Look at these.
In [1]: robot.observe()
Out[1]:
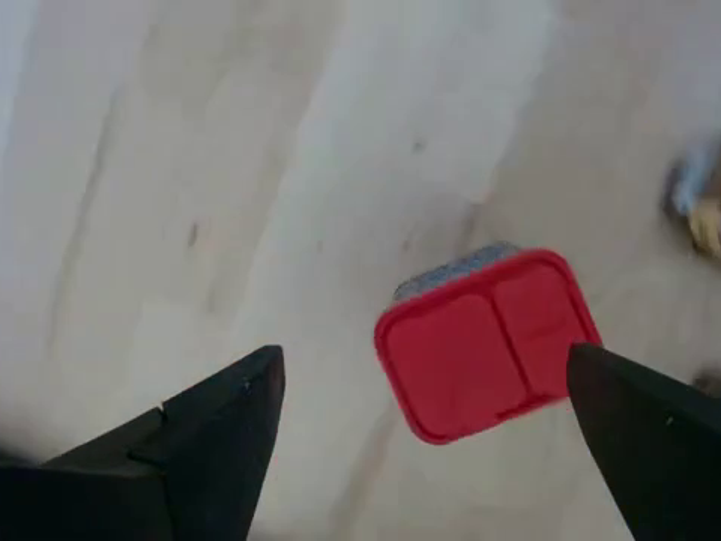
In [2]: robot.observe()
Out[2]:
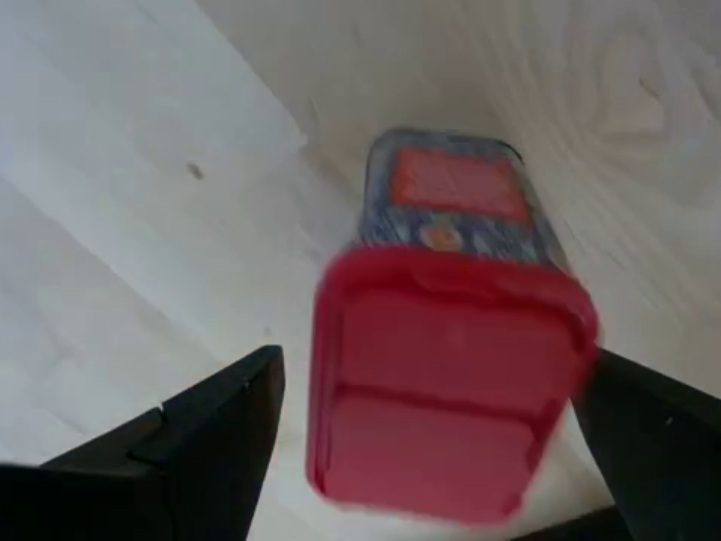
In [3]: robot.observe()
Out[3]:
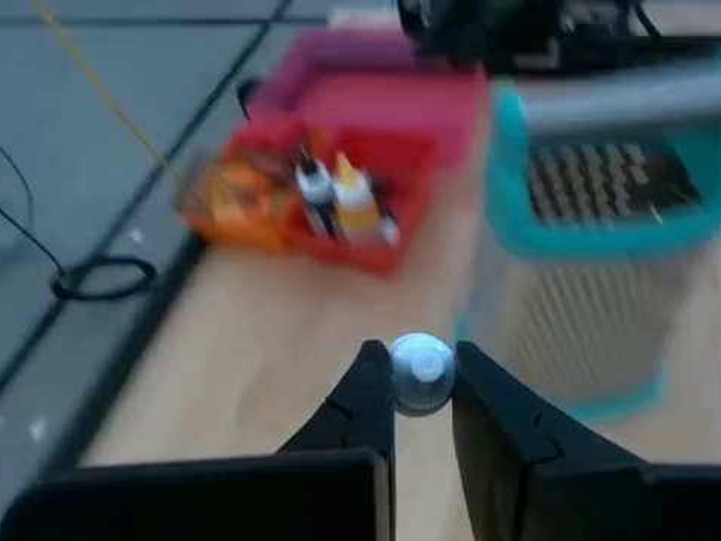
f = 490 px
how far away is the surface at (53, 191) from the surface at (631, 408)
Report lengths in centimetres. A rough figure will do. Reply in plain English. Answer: In the real scene, the surface at (631, 408) and the surface at (53, 191) are separated by 232 cm, point to point.
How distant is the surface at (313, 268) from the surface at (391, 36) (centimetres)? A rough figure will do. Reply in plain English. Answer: The actual distance between the surface at (391, 36) and the surface at (313, 268) is close to 33 cm.
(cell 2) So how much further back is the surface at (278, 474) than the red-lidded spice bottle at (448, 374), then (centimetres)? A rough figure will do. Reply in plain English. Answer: Measured from the camera, the surface at (278, 474) sits behind the red-lidded spice bottle at (448, 374) by 15 cm.
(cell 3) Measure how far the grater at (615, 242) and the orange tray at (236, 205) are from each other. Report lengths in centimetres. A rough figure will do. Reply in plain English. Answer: The Euclidean distance from the grater at (615, 242) to the orange tray at (236, 205) measures 37 cm.
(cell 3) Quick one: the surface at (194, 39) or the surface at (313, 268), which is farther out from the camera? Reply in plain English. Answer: Depth comparison of the surface at (313, 268) and the surface at (194, 39): the farther is the surface at (194, 39).
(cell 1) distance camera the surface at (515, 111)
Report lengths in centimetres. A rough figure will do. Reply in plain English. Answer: The surface at (515, 111) lies at roughly 21 cm from the camera.
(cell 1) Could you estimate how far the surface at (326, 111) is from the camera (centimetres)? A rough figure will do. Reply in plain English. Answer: The depth of the surface at (326, 111) is 22 cm.
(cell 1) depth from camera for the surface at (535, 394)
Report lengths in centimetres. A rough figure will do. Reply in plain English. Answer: The distance between the camera and the surface at (535, 394) comes out to 15 cm.
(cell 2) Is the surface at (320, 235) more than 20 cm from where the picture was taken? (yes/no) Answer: No
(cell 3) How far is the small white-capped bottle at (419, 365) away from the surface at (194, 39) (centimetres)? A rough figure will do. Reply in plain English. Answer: Measured point to point, the small white-capped bottle at (419, 365) and the surface at (194, 39) are 301 cm apart.
